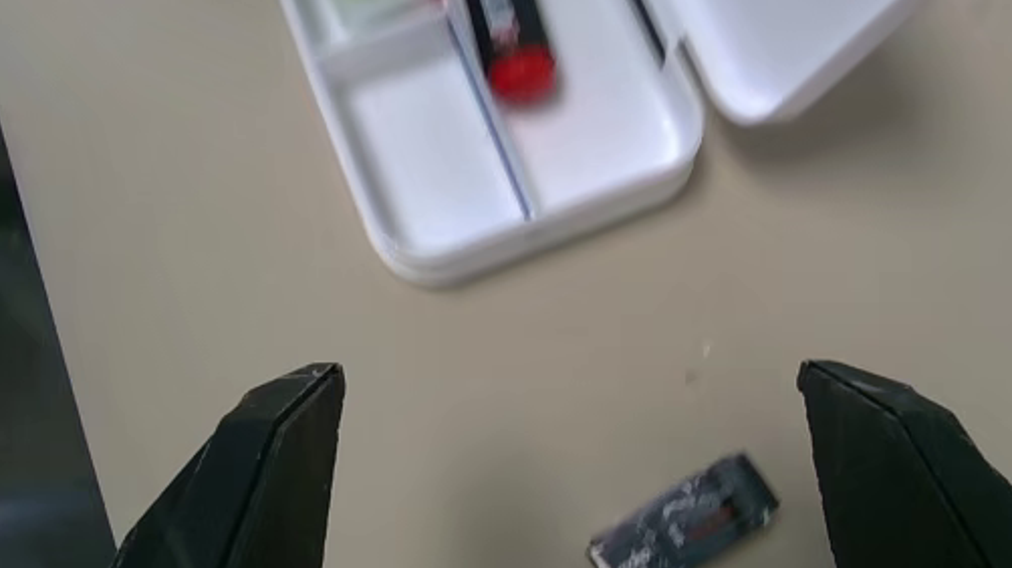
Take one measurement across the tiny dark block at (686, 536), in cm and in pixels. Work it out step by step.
Physical size ~ 1.8 cm
Edge pixels: (661, 496), (705, 565)
Apparent size = sqrt((705 - 661)**2 + (565 - 496)**2) = 82 px
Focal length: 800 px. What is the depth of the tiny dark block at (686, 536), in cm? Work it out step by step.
Depth = focal length * physical size / apparent size = 800 * 1.8 / 82 = 17.6 cm
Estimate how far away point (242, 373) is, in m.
0.196
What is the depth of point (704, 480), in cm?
18.3
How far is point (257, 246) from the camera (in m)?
0.203
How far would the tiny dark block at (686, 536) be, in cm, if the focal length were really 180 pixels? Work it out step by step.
Depth = focal length * physical size / apparent size = 180 * 1.8 / 82 = 4.0 cm
